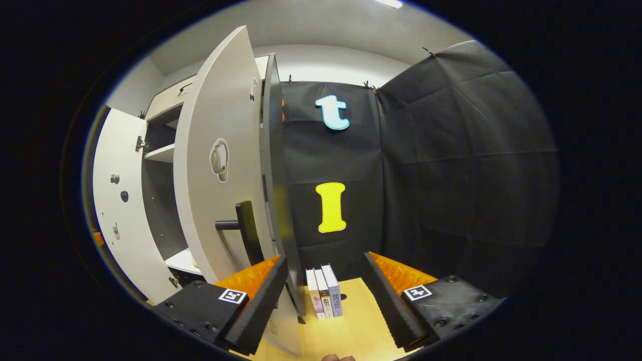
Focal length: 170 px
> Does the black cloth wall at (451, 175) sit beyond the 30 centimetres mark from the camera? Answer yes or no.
yes
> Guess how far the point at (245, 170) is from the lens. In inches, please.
roughly 9.1 inches
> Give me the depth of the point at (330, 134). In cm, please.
roughly 90.6 centimetres
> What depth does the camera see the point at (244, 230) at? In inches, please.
roughly 4.8 inches
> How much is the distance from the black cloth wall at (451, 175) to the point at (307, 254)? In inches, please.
roughly 34.9 inches
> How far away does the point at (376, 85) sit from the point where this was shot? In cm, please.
roughly 101.7 centimetres
